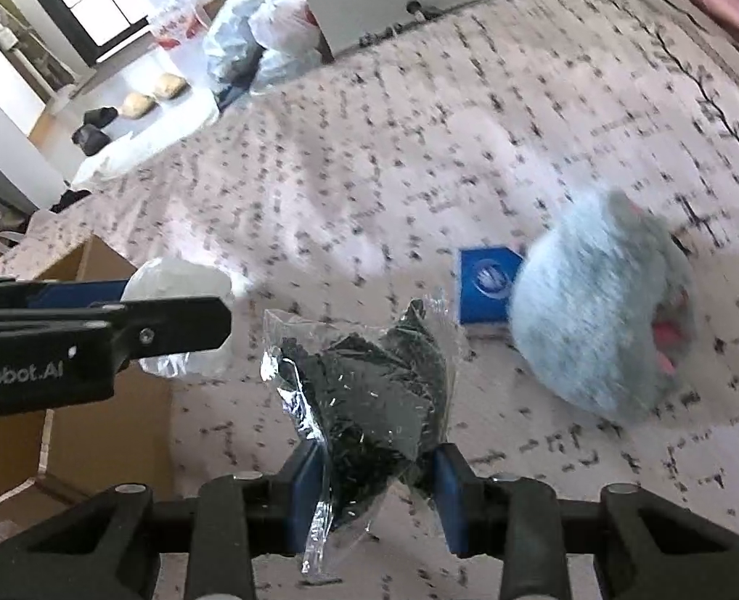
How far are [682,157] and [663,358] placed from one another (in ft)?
0.519

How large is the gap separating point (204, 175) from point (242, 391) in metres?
0.281

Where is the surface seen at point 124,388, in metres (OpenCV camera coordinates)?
(-0.151, 0.053, 0.308)

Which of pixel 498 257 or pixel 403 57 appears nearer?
pixel 498 257

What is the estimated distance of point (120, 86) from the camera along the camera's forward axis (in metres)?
2.344

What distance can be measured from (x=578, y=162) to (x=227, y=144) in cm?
35.8

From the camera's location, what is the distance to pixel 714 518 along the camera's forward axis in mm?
190

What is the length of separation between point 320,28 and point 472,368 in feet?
4.531

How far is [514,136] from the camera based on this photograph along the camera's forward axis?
377 millimetres

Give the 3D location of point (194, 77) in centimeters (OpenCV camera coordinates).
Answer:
(-68.6, -87.5, 192.6)

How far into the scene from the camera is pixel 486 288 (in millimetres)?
287

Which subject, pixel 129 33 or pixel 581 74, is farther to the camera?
pixel 129 33

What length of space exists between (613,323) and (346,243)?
0.733 ft

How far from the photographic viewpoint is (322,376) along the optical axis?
0.471 ft

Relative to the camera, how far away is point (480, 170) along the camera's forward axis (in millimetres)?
376

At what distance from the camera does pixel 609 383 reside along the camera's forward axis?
0.206 m

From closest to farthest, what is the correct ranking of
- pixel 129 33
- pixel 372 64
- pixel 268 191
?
pixel 268 191
pixel 372 64
pixel 129 33

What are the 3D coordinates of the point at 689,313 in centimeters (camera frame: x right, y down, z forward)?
(14.8, 0.5, 22.0)

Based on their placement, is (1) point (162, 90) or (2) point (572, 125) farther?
(1) point (162, 90)

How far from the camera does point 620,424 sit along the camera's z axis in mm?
234

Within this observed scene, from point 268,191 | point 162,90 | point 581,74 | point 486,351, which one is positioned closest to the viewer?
point 486,351

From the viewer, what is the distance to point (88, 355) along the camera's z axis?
11.9cm

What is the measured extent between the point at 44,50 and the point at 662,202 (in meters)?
3.408
